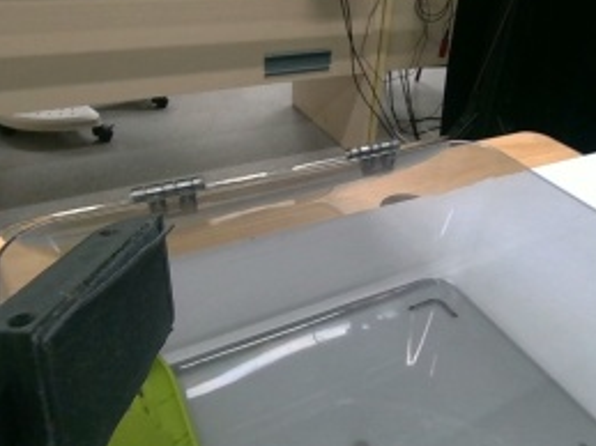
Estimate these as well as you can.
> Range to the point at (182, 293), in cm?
Around 24.2 cm.
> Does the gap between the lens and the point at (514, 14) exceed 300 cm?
No.
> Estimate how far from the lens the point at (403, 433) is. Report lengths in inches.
It's roughly 9.0 in from the lens.
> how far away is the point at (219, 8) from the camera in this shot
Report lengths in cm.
126.9 cm or so.
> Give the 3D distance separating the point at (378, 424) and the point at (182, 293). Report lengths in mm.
Roughly 110 mm in a straight line.
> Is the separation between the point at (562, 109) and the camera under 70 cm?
No.
